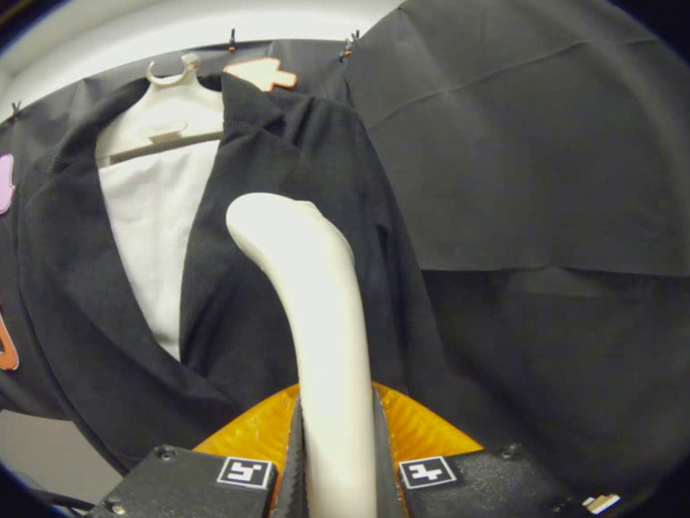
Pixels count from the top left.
estimated depth of the white garment steamer near (322, 344) (centimetres): 11.3
the white shirt near (156, 227) camera distance (centimetres): 19.1
depth to the point at (194, 174) (centimetres): 20.0
measured distance the white shirt near (156, 227) to the white garment steamer near (322, 344) (centimetres): 17.3
viewer distance to the point at (535, 370) (centimetres): 41.7
range to the point at (358, 261) (centimetres): 25.1
the point at (353, 421) camera depth (centimetres): 9.8
viewer distance to the point at (320, 342) (centimetres): 11.3
